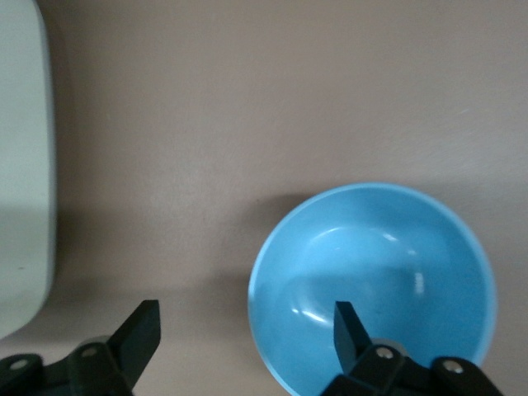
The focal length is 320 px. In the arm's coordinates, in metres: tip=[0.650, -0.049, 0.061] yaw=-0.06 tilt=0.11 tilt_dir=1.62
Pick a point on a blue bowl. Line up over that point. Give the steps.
Blue bowl: pixel (378, 247)
Going straight down, the gripper lands at: (249, 307)
Error right in the picture ~ 0.086 m
Error up in the picture ~ 0.031 m
Picture right, in the arm's axes = (cos(yaw), sin(yaw)) = (cos(-0.06), sin(-0.06)) = (0.998, -0.060)
Picture up, in the arm's axes = (-sin(yaw), cos(yaw)) = (0.060, 0.998)
Move = error right * picture right + error up * picture up = 0.086 * (0.998, -0.060) + 0.031 * (0.060, 0.998) = (0.088, 0.026) m
Target = tip + move = (0.650, -0.049) + (0.088, 0.026) = (0.738, -0.023) m
Distance to move = sqrt(0.088**2 + 0.026**2) = 0.092 m
Lined up already (within 0.02 m)? 0.092 >= 0.02, so no
